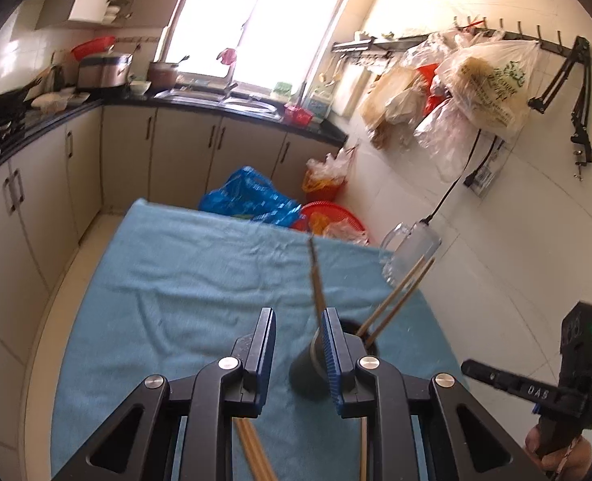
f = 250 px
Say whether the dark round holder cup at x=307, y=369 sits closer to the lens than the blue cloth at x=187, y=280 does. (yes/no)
Yes
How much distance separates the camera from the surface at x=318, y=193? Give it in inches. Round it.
50in
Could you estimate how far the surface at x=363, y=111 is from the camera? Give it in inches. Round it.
40in
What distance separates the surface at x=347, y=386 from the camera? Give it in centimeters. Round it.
7cm
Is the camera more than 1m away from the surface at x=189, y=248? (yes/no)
No
